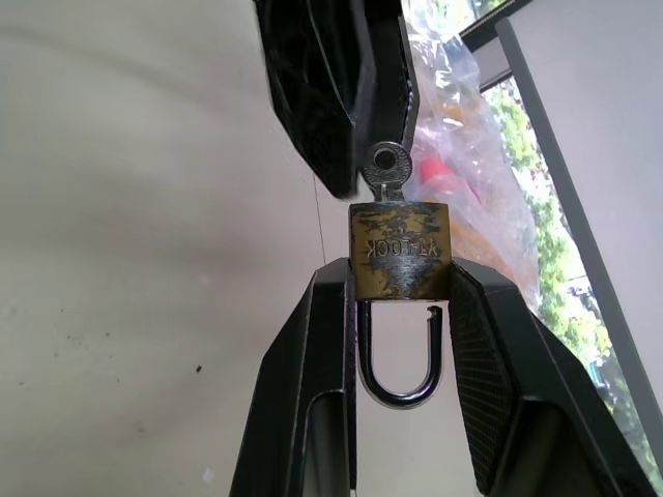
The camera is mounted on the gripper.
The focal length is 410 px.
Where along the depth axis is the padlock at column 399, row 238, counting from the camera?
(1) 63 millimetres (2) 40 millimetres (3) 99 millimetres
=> 3
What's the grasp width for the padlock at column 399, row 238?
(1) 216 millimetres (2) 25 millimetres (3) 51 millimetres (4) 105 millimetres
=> 2
